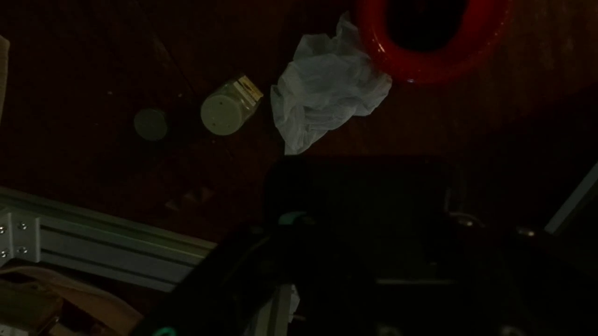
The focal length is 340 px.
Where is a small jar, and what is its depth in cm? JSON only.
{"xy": [222, 114], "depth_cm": 32.8}
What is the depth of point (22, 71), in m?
0.422
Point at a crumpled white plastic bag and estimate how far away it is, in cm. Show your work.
Location: (327, 88)
Edge pixels: (297, 46), (342, 125)
Span in the image = √((342 - 297)² + (125 - 46)²) = 91 px
Physical span ≈ 10.8 cm
Distance = focal length × physical span / span in the image = 340 × 10.8 / 91 = 40.4 cm
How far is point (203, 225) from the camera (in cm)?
50.5
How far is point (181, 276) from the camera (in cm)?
49.0
